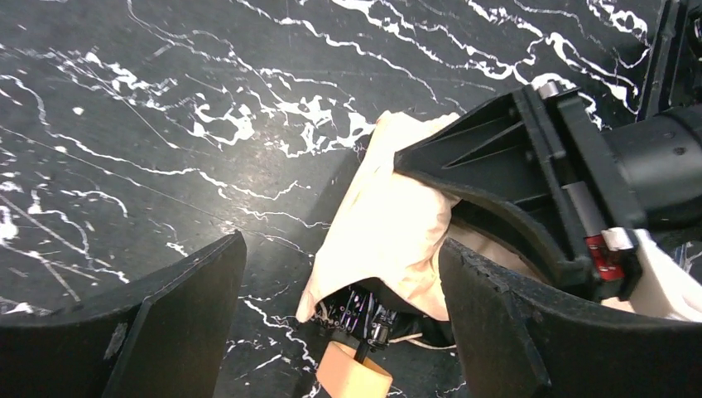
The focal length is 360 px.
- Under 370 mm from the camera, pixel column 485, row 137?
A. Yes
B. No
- A. Yes
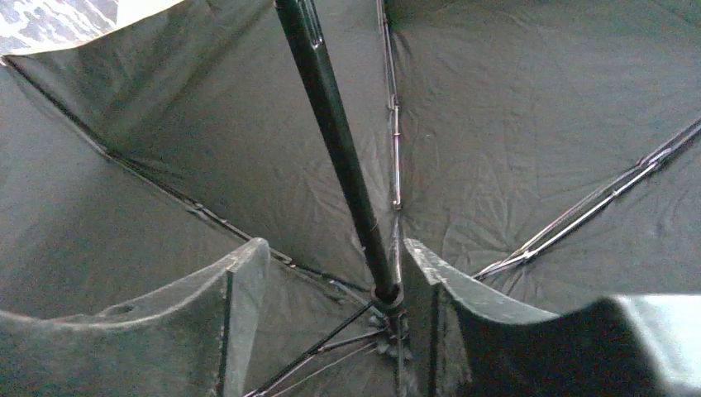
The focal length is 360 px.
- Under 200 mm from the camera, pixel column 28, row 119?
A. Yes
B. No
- B. No
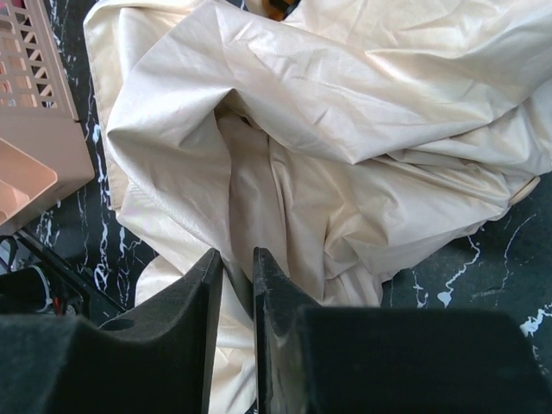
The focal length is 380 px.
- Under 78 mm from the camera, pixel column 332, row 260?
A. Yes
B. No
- B. No
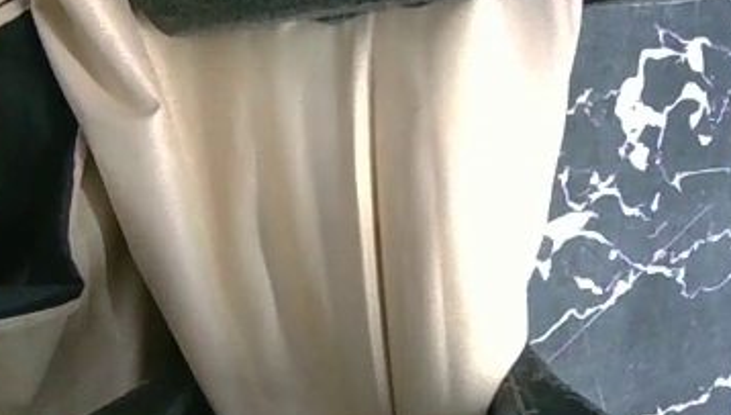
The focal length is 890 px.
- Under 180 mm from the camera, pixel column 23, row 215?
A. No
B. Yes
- B. Yes
